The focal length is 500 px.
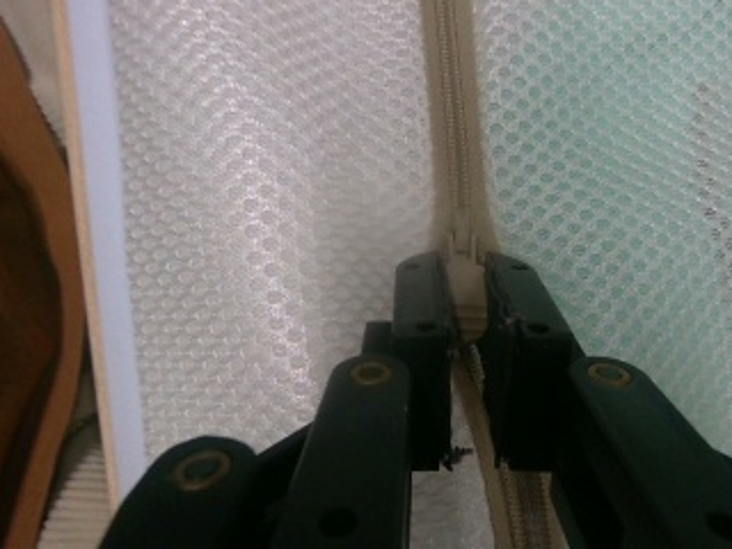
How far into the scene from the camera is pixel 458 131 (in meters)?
0.112

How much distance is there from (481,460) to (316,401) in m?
0.043

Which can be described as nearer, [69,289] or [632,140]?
[632,140]

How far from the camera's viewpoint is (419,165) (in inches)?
4.41

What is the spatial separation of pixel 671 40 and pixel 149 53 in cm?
13.0

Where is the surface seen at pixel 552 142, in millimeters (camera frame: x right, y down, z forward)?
(47, -33, 122)

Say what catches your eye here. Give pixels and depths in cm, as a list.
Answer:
- zip slider (463, 257): 9.6 cm

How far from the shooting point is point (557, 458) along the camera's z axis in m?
0.074

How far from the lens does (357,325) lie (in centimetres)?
12.2

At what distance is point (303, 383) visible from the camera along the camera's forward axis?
12.0 cm

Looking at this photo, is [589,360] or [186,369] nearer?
[589,360]

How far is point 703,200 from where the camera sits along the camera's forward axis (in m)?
0.122

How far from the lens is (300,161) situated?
12.2 cm

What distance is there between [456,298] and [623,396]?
0.118ft

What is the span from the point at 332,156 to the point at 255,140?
0.74 inches

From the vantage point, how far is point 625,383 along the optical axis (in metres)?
0.065

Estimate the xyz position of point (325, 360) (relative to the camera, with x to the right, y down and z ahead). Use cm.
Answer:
(-0.9, 2.1, 12.1)

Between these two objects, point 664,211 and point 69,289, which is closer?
point 664,211
